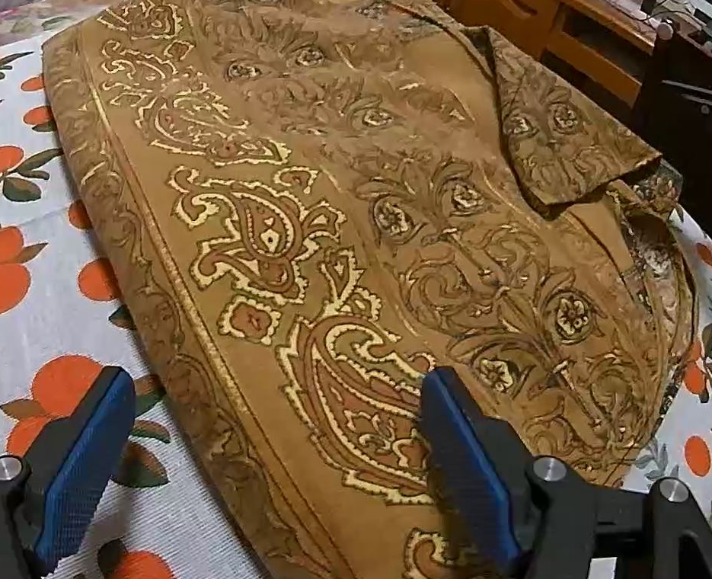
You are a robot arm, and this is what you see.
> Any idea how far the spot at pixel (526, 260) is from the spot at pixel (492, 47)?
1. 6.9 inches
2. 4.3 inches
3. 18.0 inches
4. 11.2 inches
1.
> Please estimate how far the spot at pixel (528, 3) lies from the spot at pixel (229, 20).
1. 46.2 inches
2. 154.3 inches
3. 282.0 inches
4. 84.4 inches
1.
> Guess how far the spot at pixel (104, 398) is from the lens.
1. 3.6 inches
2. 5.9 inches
1.
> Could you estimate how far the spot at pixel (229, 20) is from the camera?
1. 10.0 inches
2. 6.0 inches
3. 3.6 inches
1.
